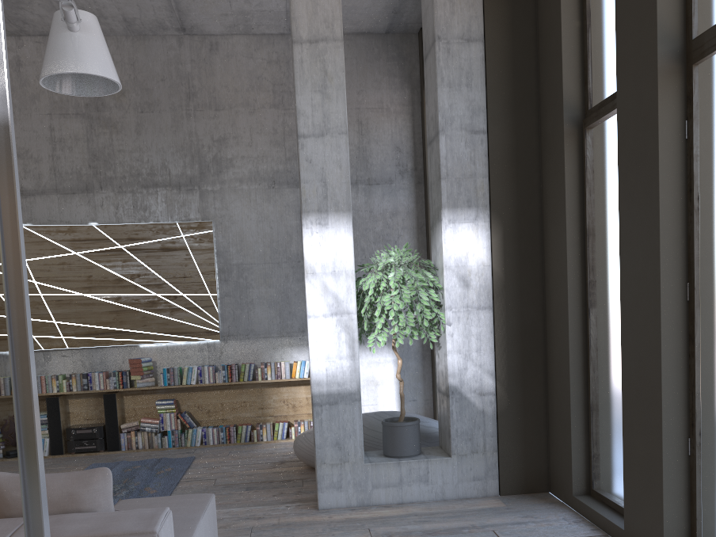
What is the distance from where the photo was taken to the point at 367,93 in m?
9.30

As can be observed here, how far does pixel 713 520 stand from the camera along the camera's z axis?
3.76 metres

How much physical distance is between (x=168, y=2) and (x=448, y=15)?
375 centimetres

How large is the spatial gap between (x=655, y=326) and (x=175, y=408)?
6.27 metres

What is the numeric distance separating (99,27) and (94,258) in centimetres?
501

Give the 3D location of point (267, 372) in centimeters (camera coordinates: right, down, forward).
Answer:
(-116, 132, 876)

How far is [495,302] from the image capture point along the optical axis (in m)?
5.81

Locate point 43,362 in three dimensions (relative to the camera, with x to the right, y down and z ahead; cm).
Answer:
(-395, 118, 873)

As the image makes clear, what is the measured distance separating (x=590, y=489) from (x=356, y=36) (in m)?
6.43

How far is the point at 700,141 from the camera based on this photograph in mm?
3974

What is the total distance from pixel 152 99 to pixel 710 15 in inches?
268

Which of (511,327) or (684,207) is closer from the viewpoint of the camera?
(684,207)

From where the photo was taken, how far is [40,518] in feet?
7.18

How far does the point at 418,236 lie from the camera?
9.25 metres

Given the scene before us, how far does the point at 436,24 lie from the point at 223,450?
5318 millimetres

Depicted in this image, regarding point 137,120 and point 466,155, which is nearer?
point 466,155

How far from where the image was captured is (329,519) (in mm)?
5325

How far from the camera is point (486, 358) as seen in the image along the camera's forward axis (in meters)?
5.78

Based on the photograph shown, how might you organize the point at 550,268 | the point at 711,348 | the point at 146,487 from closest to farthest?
the point at 711,348 → the point at 550,268 → the point at 146,487

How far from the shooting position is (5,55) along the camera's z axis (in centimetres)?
229

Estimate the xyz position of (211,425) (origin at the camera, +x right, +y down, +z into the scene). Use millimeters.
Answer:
(-1898, 2031, 8855)

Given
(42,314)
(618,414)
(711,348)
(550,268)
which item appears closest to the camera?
(711,348)
